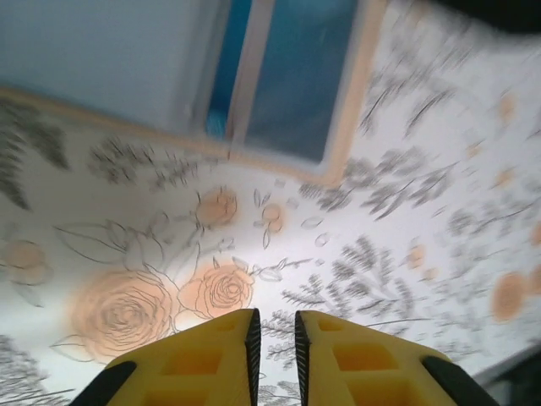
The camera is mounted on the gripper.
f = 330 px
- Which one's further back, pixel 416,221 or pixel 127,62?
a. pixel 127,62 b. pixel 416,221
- b.
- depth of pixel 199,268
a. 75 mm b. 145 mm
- b.
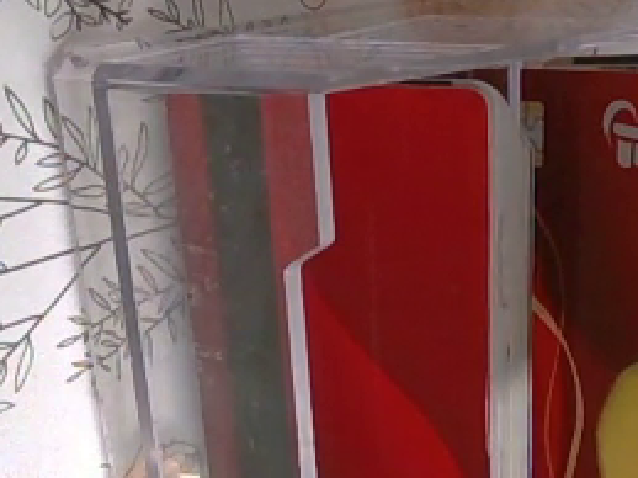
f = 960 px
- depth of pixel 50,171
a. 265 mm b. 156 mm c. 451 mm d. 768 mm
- b.
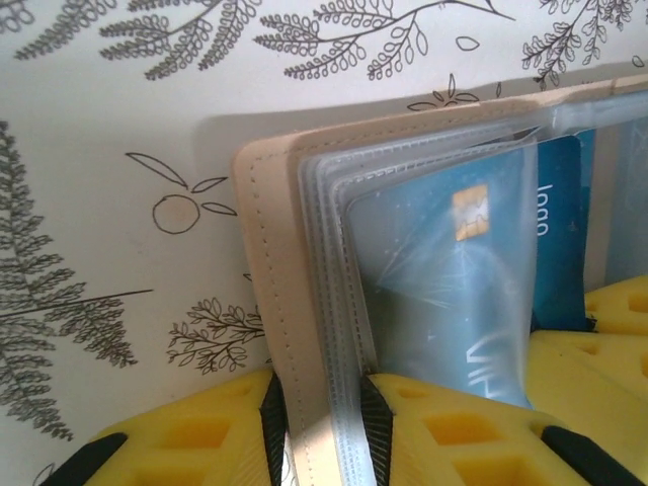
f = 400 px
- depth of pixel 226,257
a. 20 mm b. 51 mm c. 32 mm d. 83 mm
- d.
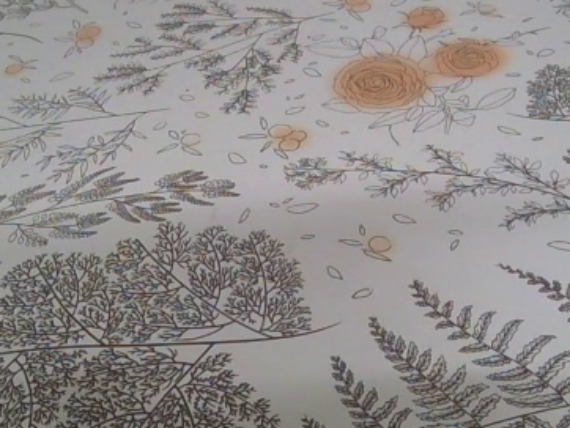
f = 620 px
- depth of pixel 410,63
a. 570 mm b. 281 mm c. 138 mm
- b.
